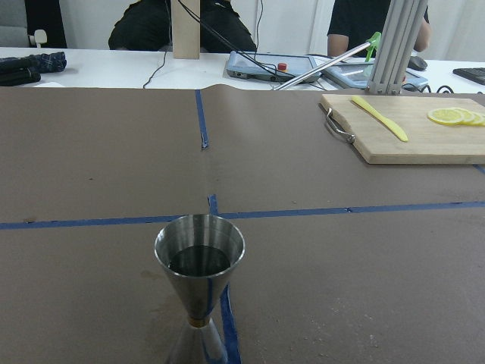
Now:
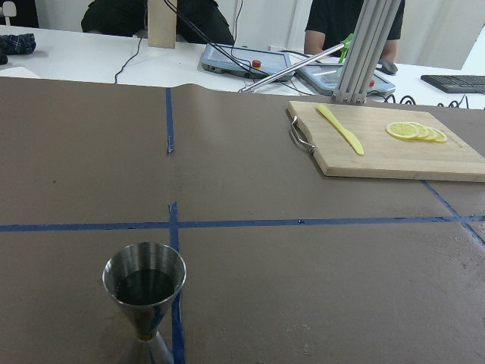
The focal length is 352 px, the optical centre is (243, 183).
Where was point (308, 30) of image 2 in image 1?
[330, 34]
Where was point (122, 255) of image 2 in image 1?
[175, 227]
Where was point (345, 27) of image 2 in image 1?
[368, 29]
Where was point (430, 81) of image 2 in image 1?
[463, 74]
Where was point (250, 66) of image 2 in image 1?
[276, 69]
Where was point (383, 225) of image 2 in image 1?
[439, 211]
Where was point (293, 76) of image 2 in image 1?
[320, 77]
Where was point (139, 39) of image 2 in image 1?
[165, 53]
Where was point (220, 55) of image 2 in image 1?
[245, 61]
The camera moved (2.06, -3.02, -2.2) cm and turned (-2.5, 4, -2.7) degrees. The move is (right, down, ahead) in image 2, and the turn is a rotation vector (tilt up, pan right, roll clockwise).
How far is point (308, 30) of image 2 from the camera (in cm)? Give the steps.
Match in image 1: (330, 34)
Lens distortion: small
Without the rotation = (330, 34) rotated by (2.5, -4, 2.7) degrees = (313, 22)
Parallax in y = 22 - 30 = -8 px, too small to triangulate
Depth by eye ≈ 171.1 cm
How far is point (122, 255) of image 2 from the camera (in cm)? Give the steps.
Match in image 1: (175, 227)
Lens distortion: small
Without the rotation = (175, 227) rotated by (2.5, -4, 2.7) degrees = (148, 208)
Parallax in y = 208 - 255 = -47 px
Pixels from centre = 208 - 183 = 25 px
Depth = (focal length · move down - pixels from centre · move ahead) / parallax = (352 · (-3.02) - 25 · (-2.2)) / (-47) = (-1063.04 - (-55)) / (-47) = -1008.04 / (-47) = 21.4 cm
